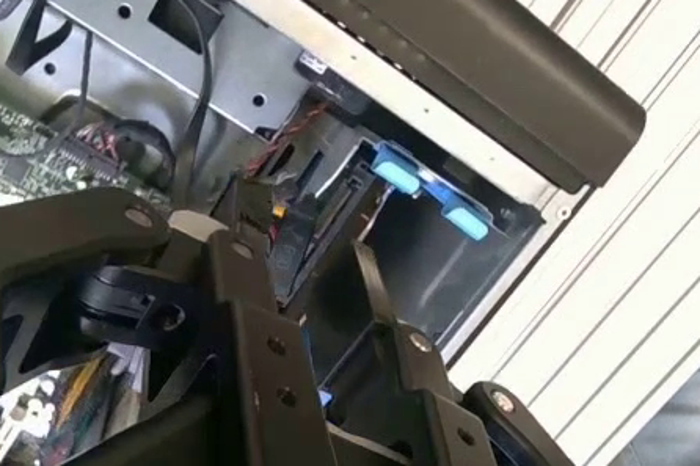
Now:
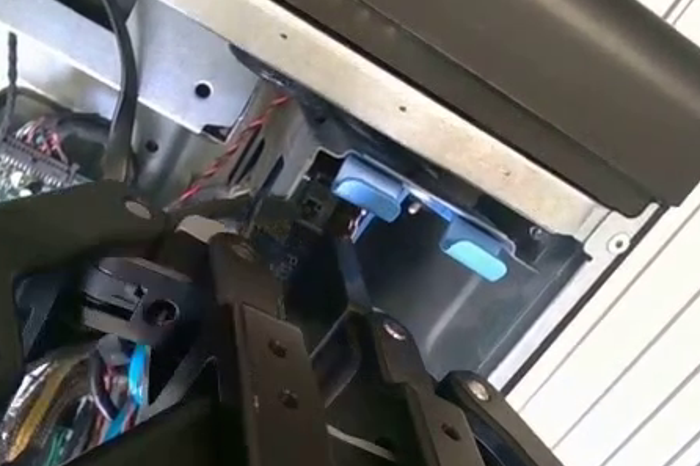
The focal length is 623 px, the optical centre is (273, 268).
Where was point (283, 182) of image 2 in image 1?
[330, 165]
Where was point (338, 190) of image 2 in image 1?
[377, 169]
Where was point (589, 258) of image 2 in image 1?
[544, 221]
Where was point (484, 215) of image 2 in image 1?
[474, 192]
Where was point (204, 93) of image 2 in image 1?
[260, 102]
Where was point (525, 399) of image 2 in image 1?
hidden
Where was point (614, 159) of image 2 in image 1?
[562, 152]
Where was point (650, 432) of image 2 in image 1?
[585, 418]
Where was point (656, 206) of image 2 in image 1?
[588, 187]
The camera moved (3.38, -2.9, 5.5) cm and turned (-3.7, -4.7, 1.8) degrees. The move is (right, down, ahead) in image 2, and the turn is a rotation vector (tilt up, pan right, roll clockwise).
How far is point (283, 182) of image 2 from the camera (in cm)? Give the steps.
Same point in image 1: (330, 165)
Lens distortion: small
Corrected for the turn = (330, 165) rotated by (3.7, 4.7, -1.8) degrees = (379, 119)
Disparity in x = 379 - 283 = 96 px
Pixels from centre = 379 - 273 = 106 px
Depth = (focal length × move right - pixels from centre × move ahead) / disparity = (623 × 3.38 - 106 × 5.5) / 96 = (2105.74 - 583) / 96 = 1522.74 / 96 = 15.9 cm
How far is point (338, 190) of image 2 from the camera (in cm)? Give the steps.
Same point in image 1: (377, 169)
Lens distortion: small
Corrected for the turn = (377, 169) rotated by (3.7, 4.7, -1.8) degrees = (428, 121)
Disparity in x = 428 - 338 = 90 px
Pixels from centre = 428 - 273 = 155 px
Depth = (focal length × move right - pixels from centre × move ahead) / disparity = (623 × 3.38 - 155 × 5.5) / 90 = (2105.74 - 852.5) / 90 = 1253.24 / 90 = 13.9 cm
